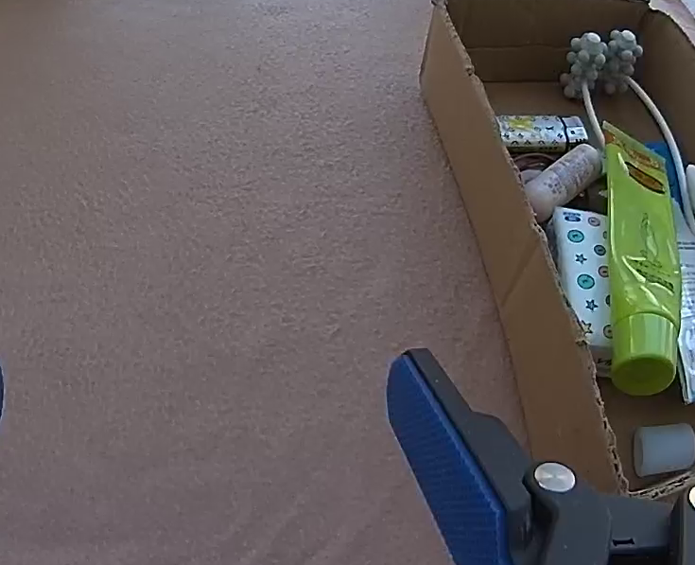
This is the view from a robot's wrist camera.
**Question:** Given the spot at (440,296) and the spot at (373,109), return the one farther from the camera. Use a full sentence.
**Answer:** Between the spot at (440,296) and the spot at (373,109), the more distant from the lens is the spot at (373,109).

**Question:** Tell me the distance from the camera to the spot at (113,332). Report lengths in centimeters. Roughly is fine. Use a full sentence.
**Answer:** The estimated depth of the spot at (113,332) from the camera is 24 centimetres.

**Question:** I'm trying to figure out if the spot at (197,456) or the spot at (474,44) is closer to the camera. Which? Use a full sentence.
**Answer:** Between the spot at (197,456) and the spot at (474,44), the lens is nearest to the spot at (197,456).

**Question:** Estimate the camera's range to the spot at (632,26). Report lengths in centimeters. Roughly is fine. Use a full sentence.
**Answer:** From where the picture was taken, the spot at (632,26) is about 32 centimetres away.

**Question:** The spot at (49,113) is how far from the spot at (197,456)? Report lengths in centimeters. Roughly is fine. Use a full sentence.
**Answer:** From the spot at (197,456) to the spot at (49,113) it is 22 centimetres.

